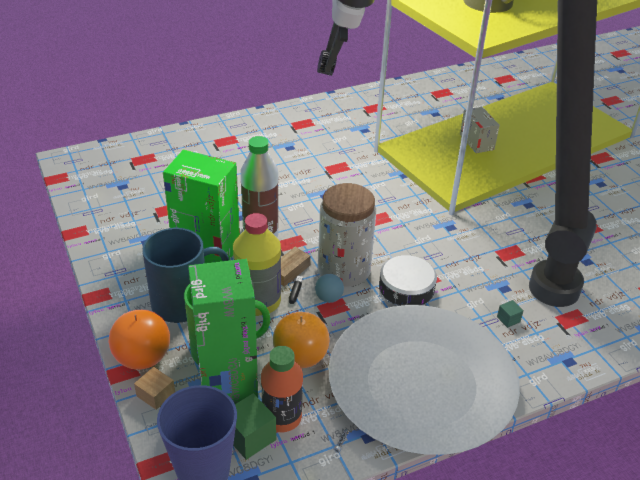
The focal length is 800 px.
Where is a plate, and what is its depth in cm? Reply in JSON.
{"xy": [424, 379], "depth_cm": 108.0}
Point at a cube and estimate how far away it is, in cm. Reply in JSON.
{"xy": [510, 313], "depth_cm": 115.0}
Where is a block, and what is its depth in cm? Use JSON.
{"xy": [253, 426], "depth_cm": 96.3}
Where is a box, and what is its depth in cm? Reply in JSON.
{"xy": [204, 199], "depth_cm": 115.8}
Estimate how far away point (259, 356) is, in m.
1.108
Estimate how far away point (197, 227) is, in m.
1.200
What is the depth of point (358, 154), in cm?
148.3
